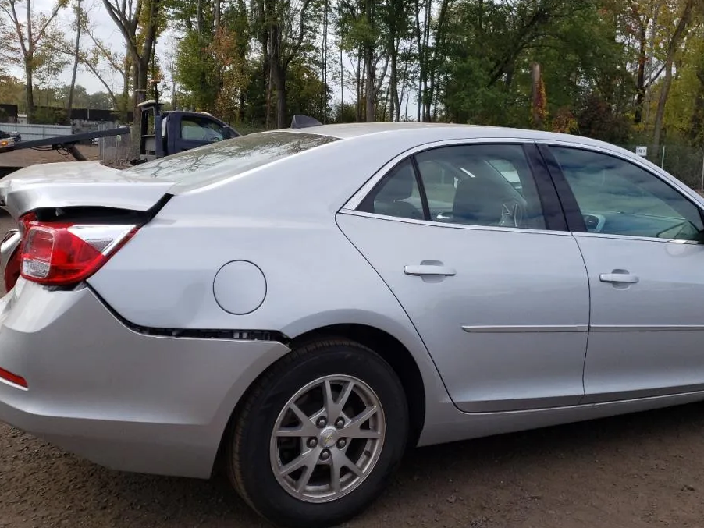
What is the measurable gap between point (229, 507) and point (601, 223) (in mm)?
2117

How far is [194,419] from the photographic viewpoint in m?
2.75

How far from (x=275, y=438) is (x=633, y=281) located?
5.98 feet

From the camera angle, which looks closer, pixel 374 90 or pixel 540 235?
pixel 540 235

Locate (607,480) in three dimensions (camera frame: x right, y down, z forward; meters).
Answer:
(1.17, 0.99, 3.54)

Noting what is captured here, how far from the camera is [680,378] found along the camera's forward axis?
3859 millimetres

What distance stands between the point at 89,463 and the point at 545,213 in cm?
237

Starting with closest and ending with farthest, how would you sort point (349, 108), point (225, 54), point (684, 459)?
1. point (684, 459)
2. point (225, 54)
3. point (349, 108)

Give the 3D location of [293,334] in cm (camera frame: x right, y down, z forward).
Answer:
(-21, 25, 280)

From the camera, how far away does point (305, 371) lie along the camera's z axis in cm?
286

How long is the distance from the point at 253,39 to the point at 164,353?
137 ft

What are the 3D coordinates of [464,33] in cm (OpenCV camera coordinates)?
(519, -1072, 3556)

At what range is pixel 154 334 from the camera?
8.78 feet

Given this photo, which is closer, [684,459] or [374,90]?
[684,459]

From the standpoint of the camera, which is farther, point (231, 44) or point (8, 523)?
point (231, 44)

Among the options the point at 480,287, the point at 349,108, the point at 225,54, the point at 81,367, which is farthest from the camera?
the point at 349,108

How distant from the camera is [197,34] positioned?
2967 centimetres

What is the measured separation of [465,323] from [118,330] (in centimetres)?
133

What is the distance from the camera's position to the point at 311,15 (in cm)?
4260

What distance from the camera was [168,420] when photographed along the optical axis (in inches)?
108

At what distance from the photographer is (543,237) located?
3449 millimetres

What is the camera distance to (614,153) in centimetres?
392

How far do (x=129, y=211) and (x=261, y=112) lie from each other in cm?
4412
